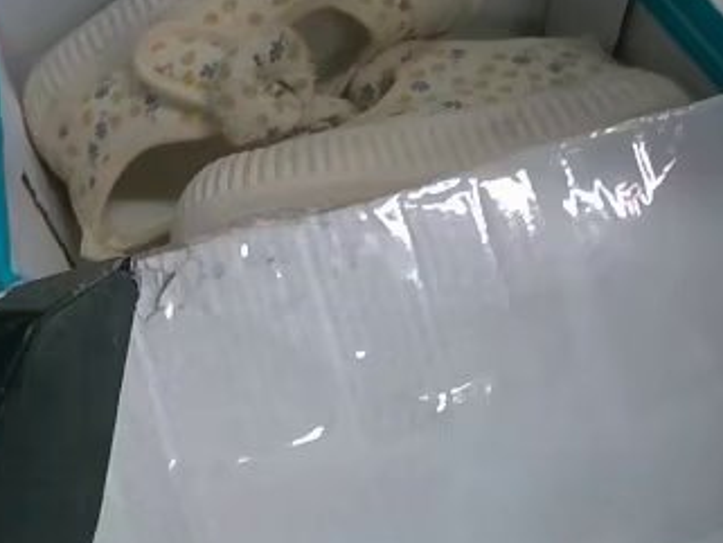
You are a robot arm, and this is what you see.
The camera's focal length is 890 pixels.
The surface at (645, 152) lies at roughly 237 mm from the camera.
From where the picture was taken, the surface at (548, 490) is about 243 mm away.
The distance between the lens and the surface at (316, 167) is 241 mm.
